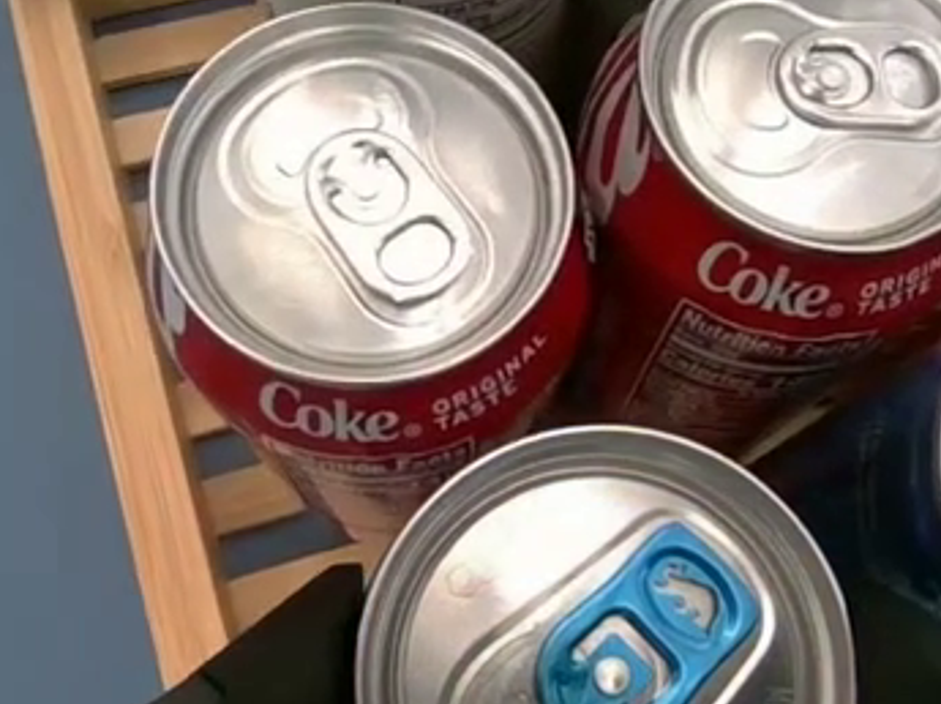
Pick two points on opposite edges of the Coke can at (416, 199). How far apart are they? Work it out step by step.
Actual size ≈ 6.1 cm
Edge pixels: (201, 396), (538, 89)
Size in the image = √((538 − 201)² + (396 − 89)²) = 456 px
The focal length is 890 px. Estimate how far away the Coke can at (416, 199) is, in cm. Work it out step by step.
Distance = focal length × actual size ÷ size in the image = 890 × 6.1 ÷ 456 = 11.9 cm
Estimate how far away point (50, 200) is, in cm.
24.5
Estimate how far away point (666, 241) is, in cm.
12.2
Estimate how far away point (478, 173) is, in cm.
11.6
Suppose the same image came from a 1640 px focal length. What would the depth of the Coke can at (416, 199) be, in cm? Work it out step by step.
Distance = focal length × actual size ÷ size in the image = 1640 × 6.1 ÷ 456 = 21.9 cm
